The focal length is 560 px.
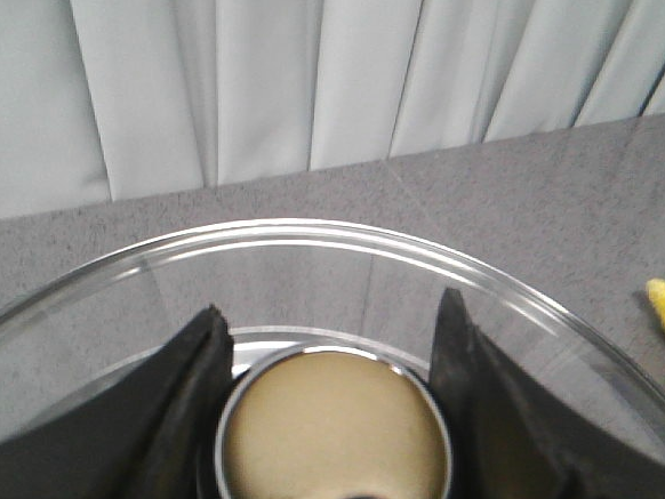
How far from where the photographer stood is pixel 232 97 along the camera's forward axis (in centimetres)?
48.2

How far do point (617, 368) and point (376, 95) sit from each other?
0.419m

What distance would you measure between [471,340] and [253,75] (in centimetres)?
41.7

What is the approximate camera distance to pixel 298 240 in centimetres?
20.9

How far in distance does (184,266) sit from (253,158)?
0.349 metres

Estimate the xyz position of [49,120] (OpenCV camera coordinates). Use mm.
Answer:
(-216, -99, 434)

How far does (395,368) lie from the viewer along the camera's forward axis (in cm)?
11.0

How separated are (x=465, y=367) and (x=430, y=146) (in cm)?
54.0

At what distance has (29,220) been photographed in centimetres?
48.0

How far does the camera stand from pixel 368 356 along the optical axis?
0.366ft

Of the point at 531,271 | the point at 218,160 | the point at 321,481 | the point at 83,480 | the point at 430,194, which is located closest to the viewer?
the point at 83,480

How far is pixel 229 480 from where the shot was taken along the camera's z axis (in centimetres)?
9.2

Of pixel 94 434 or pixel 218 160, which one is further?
pixel 218 160

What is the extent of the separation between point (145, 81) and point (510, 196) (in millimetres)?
363

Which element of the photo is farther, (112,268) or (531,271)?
(531,271)

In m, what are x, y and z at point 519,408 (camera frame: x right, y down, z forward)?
(0.028, 0.024, 0.084)

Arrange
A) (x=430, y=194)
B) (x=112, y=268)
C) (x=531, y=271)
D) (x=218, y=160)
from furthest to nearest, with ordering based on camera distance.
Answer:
1. (x=430, y=194)
2. (x=218, y=160)
3. (x=531, y=271)
4. (x=112, y=268)

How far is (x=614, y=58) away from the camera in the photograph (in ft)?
2.063

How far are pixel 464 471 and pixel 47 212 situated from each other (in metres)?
0.476

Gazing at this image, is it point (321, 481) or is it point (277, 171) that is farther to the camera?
point (277, 171)

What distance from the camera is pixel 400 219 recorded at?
0.528 m

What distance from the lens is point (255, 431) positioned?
0.322 ft

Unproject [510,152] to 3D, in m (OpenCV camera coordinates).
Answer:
(0.204, -0.111, 0.636)
